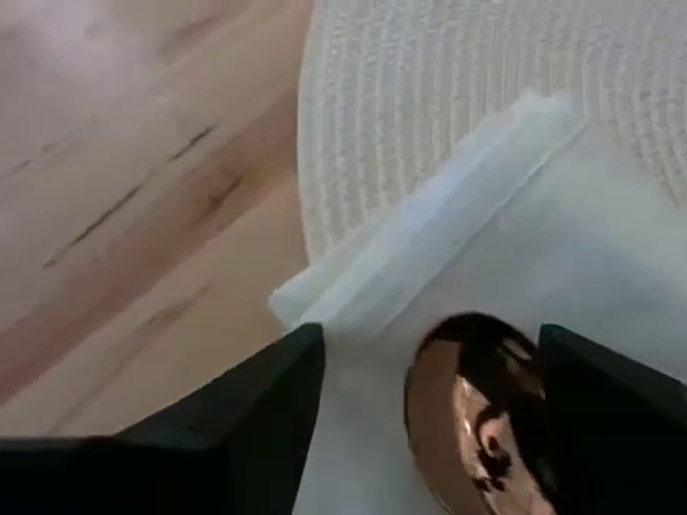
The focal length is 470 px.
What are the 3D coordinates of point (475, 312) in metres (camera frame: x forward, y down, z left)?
(0.120, 0.015, -0.035)

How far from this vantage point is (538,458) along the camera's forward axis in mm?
109

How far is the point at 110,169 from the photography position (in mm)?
140

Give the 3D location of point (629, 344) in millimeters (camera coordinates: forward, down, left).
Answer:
(118, 24, -78)

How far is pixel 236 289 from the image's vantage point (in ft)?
0.428

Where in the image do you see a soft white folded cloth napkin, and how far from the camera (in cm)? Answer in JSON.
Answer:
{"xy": [556, 258], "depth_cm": 12.2}

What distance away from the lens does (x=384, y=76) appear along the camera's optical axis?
143 mm

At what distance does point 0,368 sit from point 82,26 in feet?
0.339

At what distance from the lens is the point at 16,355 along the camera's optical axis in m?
0.129

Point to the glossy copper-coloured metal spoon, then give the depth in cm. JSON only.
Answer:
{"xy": [478, 415], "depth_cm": 11.2}

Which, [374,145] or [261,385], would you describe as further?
[374,145]

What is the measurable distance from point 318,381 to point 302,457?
16 mm

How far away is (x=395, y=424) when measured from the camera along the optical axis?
11.7 centimetres

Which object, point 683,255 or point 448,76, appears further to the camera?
point 448,76

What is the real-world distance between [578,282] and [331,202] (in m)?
0.073

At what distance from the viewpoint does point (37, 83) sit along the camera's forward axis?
147mm

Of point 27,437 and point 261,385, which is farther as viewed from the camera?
point 27,437

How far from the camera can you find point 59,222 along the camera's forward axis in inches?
5.38

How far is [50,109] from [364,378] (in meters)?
0.121
